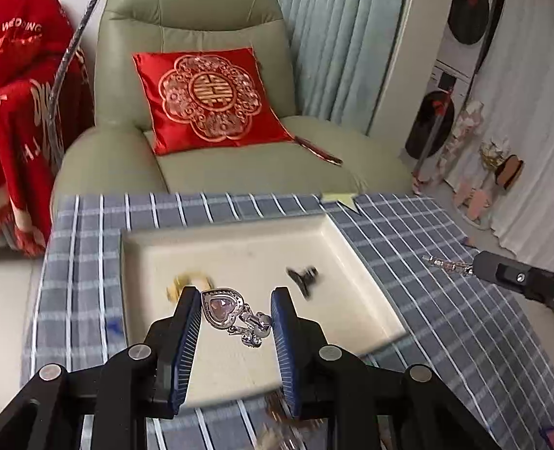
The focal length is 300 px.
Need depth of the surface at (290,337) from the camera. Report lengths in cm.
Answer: ~8.8 centimeters
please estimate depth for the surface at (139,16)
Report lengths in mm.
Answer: ~768 millimeters
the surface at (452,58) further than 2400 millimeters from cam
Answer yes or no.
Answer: no
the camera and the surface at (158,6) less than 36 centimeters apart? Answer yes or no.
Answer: no
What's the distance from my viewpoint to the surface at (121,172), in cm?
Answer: ~54.5 centimeters
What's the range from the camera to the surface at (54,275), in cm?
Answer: ~27.4 centimeters
